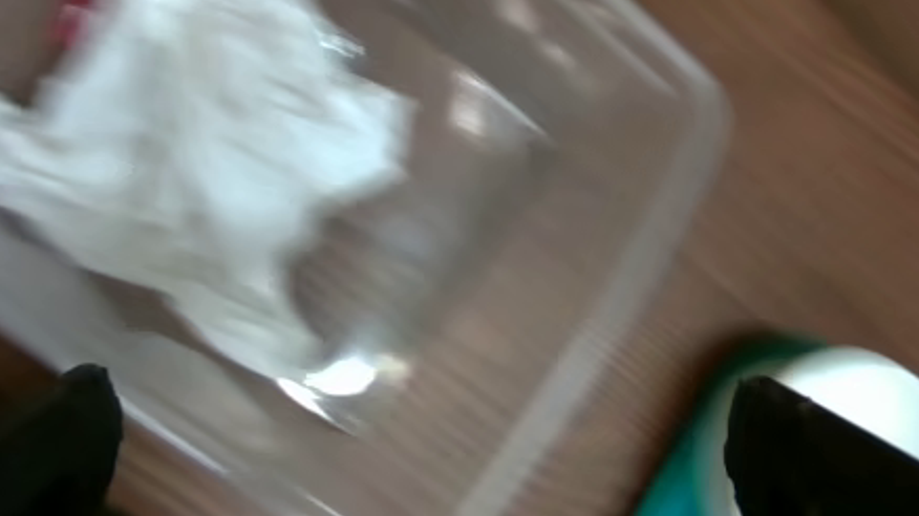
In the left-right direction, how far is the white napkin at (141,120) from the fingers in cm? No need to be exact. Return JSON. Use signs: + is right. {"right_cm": -10}
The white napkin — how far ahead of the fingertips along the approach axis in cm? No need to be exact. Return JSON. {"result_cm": 15}
